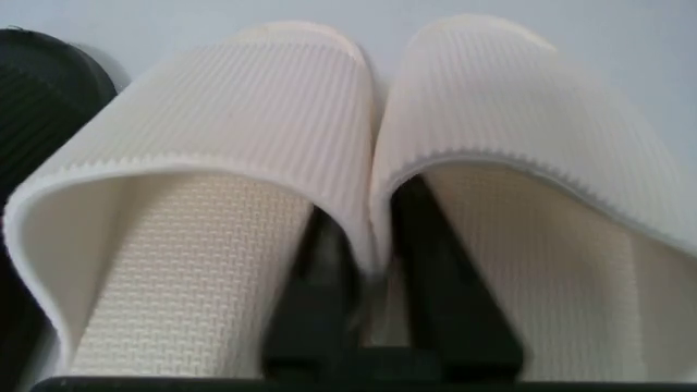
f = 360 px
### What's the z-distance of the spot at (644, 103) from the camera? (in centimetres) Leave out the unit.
17.6

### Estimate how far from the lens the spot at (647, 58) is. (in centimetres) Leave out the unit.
18.8

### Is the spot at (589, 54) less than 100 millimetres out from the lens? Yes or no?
No

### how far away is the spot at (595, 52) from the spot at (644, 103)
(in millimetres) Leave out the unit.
37

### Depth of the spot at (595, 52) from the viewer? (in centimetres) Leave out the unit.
18.9

